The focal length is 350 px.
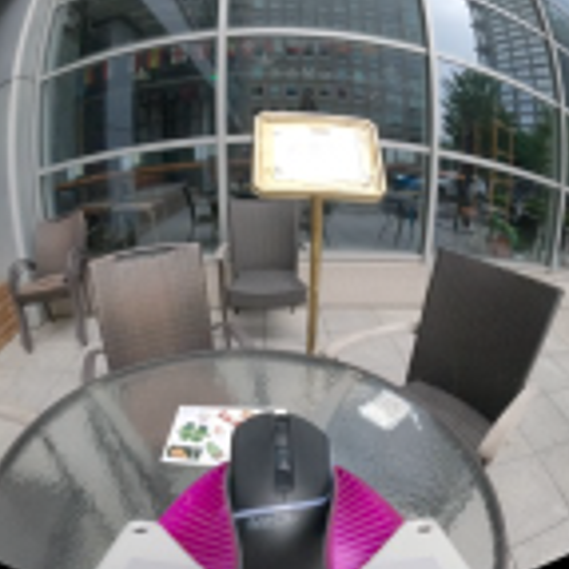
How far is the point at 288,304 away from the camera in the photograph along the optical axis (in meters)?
2.231

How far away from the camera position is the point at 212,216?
9.655 ft

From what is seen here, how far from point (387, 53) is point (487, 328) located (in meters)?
2.625

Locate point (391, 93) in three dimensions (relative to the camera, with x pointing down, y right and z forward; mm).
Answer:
(-1699, 928, 2599)

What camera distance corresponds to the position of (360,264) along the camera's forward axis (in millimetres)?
2967

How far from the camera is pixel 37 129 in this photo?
7.872 feet

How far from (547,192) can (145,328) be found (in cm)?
395.6

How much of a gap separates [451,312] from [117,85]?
3.189 meters

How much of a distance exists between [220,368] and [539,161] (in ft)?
12.347

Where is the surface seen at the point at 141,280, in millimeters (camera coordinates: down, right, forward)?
(-30, -601, 1386)

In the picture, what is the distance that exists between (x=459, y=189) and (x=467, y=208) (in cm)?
21.7

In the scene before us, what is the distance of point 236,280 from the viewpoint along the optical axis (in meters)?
2.439

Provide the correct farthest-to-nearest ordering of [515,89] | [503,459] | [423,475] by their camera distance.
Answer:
[515,89] → [503,459] → [423,475]

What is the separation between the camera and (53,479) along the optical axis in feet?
1.440

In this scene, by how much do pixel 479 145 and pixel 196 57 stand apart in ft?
8.680

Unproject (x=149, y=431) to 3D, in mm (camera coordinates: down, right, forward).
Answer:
(274, -259, 584)

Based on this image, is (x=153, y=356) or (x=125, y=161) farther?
(x=125, y=161)

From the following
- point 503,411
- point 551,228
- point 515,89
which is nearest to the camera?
point 503,411

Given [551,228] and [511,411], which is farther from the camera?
[551,228]

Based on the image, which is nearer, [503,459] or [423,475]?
[423,475]

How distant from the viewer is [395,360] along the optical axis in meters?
2.220

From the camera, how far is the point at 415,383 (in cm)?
129.6

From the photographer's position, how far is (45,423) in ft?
1.870
